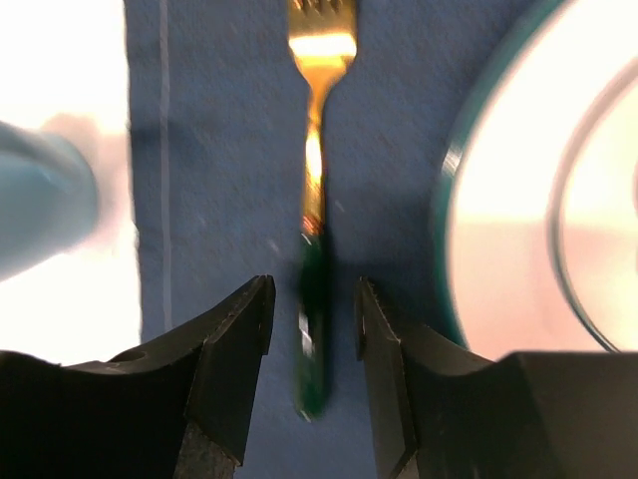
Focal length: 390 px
| nearest pick (the gold fork @ (318, 151), the spot at (27, 283)) | gold fork @ (318, 151) |
| sensor-to-white plate @ (518, 220) distance (cm) | 12 |
| depth of the spot at (111, 274) (cm) | 20 |
